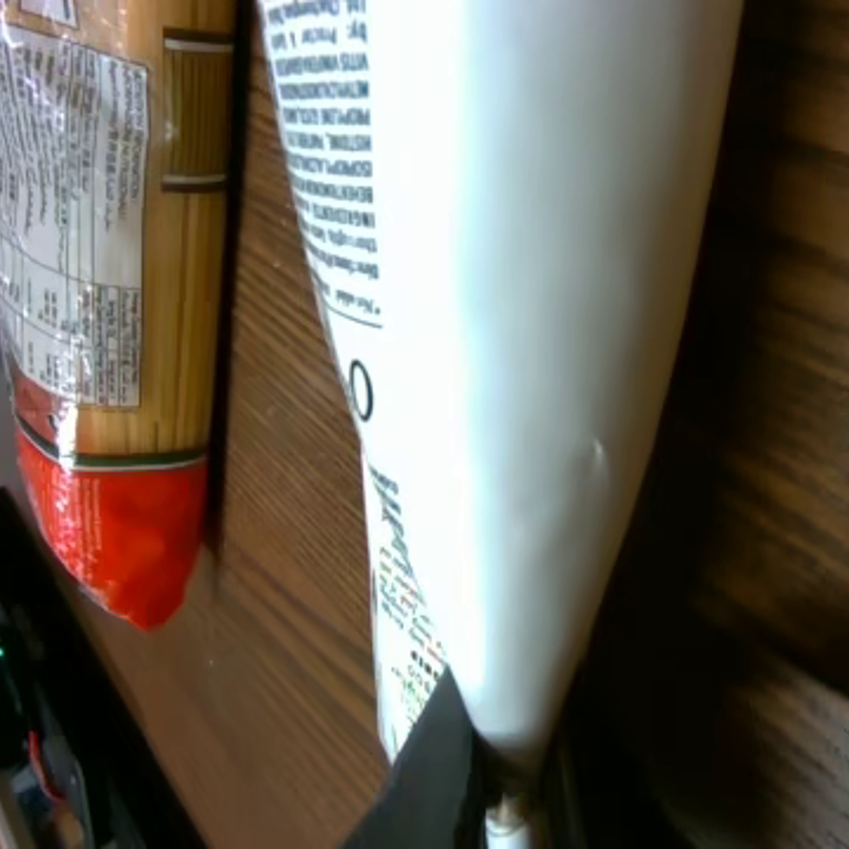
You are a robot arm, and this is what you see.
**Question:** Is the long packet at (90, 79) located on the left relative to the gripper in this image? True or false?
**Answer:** True.

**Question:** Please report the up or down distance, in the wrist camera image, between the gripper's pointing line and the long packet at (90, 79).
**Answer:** Target offset 7.0 centimeters up.

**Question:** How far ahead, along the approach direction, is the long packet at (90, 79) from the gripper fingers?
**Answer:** Approximately 9.1 centimeters.

